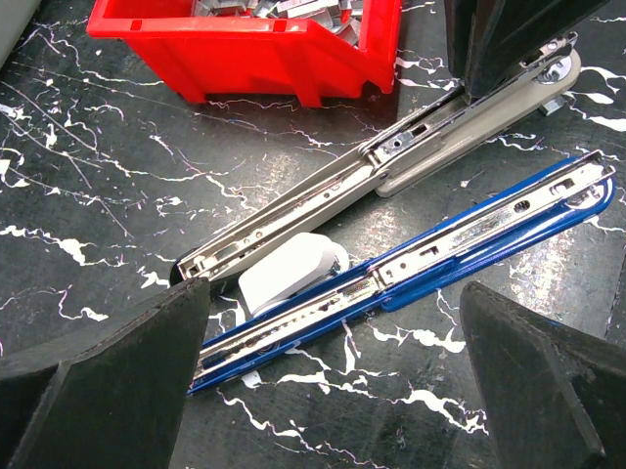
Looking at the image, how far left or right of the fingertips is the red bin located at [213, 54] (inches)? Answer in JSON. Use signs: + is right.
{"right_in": -2.9}
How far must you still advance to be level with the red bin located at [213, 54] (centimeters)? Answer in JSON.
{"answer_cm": 17.0}
